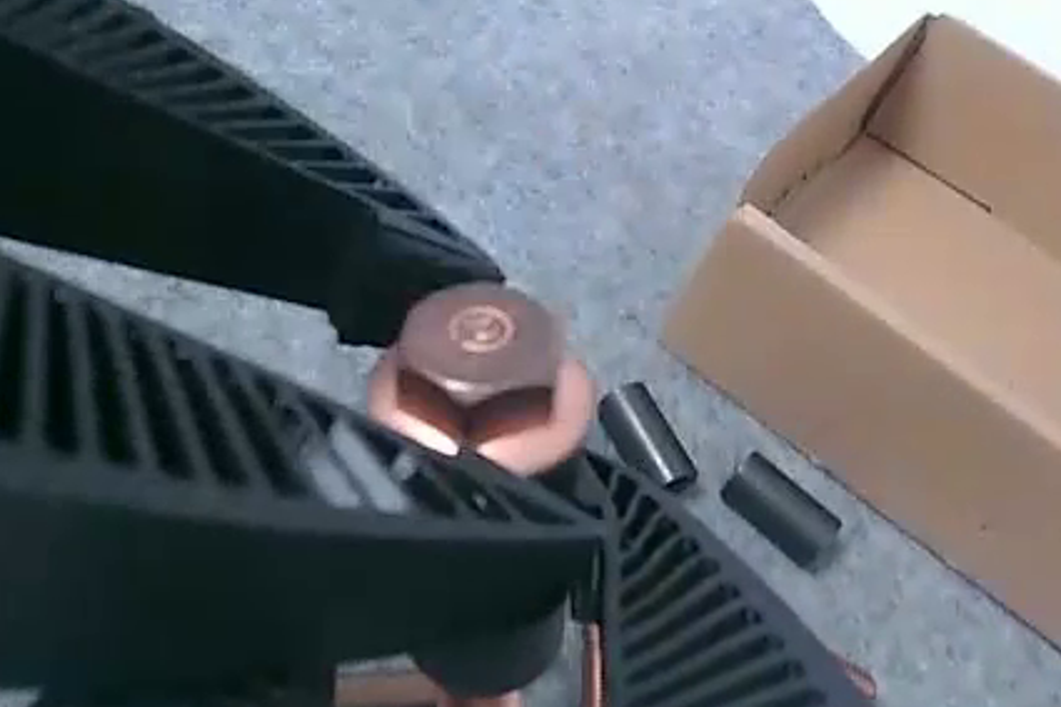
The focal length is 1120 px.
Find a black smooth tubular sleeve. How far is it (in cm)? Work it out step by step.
Position in the image: (762, 495)
Edge pixels: (736, 472), (833, 555)
Span in the image = √((833 − 736)² + (555 − 472)²) = 128 px
Real span ≈ 3.7 cm
Distance from the camera = focal length × real span ÷ span in the image = 1120 × 3.7 ÷ 128 = 32.4 cm
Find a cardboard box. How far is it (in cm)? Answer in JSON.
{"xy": [1029, 333], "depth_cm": 44.4}
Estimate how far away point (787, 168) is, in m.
0.412
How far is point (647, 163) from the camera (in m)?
0.448
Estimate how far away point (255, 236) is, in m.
0.127
